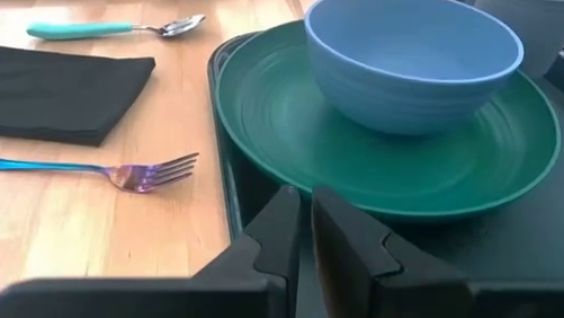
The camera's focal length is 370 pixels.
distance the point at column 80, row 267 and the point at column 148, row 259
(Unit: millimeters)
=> 38 millimeters
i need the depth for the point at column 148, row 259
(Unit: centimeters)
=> 21.6 centimeters
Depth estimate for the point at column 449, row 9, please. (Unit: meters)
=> 0.299 meters
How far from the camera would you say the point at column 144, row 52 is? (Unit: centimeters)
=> 38.1 centimeters
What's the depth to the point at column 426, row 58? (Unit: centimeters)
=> 31.5 centimeters
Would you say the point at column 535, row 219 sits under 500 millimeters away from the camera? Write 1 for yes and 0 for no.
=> 1
